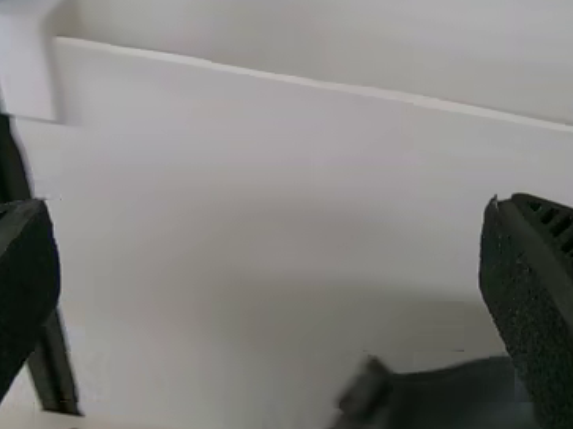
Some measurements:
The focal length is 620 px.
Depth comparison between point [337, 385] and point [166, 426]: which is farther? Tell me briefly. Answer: Point [166, 426], I'd say.
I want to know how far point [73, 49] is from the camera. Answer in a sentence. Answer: Its depth is about 31.9 cm.
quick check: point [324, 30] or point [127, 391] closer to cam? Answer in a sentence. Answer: Point [324, 30] is closest.
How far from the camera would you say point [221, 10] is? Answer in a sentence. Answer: Its depth is about 46.3 cm.
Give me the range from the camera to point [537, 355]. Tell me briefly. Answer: 9.0 cm from the camera.
